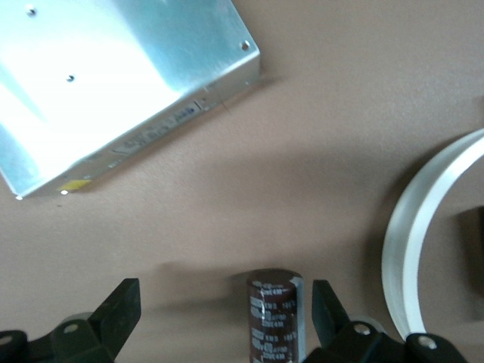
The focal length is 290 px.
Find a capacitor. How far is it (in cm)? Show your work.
Pixel: (273, 314)
Edge pixels: (249, 316), (303, 315)
Span in the image = √((303 - 249)² + (316 - 315)²) = 54 px
True span ≈ 2.7 cm
Distance from the camera = focal length · true span / span in the image = 290 · 2.7 / 54 = 14.5 cm
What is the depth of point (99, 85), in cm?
13.0
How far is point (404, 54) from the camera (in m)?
0.163
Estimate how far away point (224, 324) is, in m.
0.173
